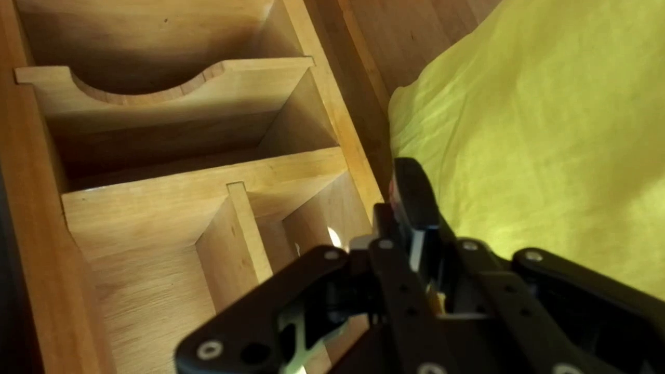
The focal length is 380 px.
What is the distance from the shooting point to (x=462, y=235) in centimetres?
25.9

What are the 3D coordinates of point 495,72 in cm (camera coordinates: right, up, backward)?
(9.6, 6.9, -22.8)

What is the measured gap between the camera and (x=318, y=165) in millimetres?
249

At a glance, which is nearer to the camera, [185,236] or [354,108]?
[185,236]

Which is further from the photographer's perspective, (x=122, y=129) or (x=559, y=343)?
(x=122, y=129)

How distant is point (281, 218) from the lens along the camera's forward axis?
0.363 metres

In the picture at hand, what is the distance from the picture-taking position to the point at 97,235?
0.199m

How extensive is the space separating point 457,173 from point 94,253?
0.236 metres

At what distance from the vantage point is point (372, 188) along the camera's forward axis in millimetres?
263

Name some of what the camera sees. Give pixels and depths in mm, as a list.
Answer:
- shelf (207, 182): 211 mm
- remote controller (415, 192): 148 mm
- yellow pillow (529, 130): 209 mm

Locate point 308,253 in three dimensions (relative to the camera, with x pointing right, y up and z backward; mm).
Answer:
(-8, -21, -122)

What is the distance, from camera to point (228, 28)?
30.3cm

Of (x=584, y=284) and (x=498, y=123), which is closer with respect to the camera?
(x=584, y=284)

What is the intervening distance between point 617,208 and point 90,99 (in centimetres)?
27.8

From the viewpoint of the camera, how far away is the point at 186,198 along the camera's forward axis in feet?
0.666

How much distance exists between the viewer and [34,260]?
0.164m

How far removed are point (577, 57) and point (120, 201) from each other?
0.760 feet

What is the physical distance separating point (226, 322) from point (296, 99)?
0.760 ft
